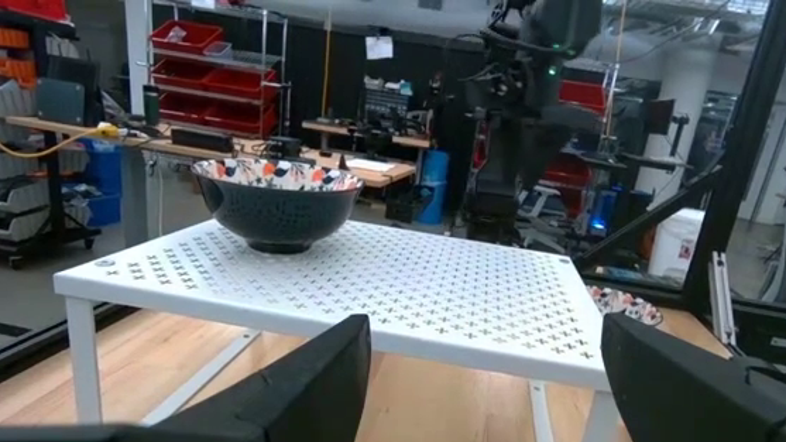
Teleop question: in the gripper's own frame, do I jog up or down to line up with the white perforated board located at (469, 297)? It's down.
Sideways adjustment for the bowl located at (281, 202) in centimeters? 12 cm to the left or so.
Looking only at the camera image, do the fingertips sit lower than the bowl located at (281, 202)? Yes.
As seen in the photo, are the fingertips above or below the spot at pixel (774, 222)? The fingertips appear below the spot at pixel (774, 222) in the photo.
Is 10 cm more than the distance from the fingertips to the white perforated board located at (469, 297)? No.
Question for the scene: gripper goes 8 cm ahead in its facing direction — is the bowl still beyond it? Yes.
